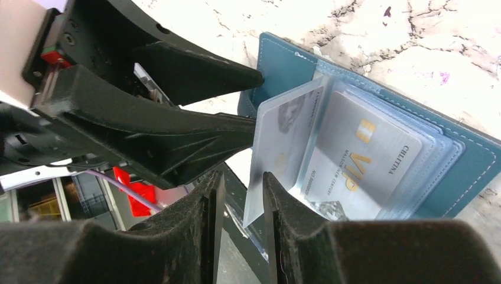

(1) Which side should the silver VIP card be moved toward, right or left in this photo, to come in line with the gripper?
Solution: left
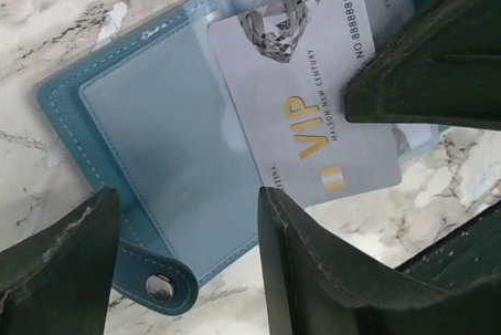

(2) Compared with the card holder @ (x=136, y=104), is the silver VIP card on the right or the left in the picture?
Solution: right
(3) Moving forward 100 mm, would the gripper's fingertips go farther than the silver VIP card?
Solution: yes
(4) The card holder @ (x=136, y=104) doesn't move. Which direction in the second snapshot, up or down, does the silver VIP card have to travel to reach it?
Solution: down
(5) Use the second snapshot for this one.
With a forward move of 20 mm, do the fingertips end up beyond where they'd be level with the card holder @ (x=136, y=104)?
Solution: no
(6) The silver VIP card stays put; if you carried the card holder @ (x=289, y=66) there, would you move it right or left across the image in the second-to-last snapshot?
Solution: right
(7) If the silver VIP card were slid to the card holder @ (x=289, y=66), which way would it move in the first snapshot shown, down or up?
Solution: up
